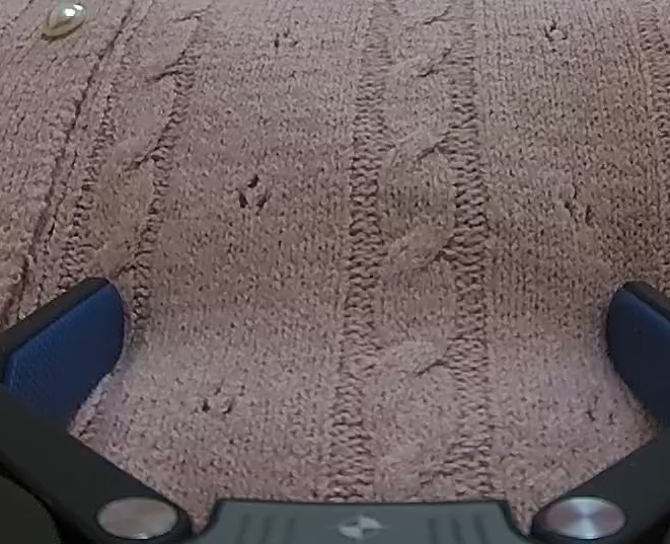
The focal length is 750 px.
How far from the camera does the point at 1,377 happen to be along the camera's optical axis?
0.306 feet

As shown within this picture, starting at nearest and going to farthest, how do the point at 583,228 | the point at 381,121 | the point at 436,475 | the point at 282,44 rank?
1. the point at 436,475
2. the point at 583,228
3. the point at 381,121
4. the point at 282,44

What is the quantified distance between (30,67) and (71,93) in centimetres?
2.1

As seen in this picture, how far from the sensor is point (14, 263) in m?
0.152

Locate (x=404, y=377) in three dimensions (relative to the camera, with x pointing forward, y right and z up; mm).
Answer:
(132, 12, -19)

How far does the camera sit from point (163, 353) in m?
0.140

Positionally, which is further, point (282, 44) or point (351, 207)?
point (282, 44)

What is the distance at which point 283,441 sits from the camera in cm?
12.5

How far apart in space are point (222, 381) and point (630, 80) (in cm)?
11.5

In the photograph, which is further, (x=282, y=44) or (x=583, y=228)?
(x=282, y=44)

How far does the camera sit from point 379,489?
4.66 inches

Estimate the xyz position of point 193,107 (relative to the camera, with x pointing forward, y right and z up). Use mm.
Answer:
(175, -34, 38)

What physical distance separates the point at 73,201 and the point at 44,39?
6.9cm

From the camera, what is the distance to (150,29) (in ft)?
0.649

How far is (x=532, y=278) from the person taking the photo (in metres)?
0.142

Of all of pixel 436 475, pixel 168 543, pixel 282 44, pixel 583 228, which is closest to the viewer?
pixel 168 543

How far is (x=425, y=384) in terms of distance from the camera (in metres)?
0.131

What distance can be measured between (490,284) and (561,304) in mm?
14

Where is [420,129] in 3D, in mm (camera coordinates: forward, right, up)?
(165, 19, 31)

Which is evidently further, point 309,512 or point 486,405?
point 486,405

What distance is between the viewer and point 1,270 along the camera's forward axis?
151mm

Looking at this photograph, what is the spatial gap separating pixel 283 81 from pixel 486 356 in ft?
0.280

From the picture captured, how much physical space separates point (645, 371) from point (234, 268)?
3.10 inches
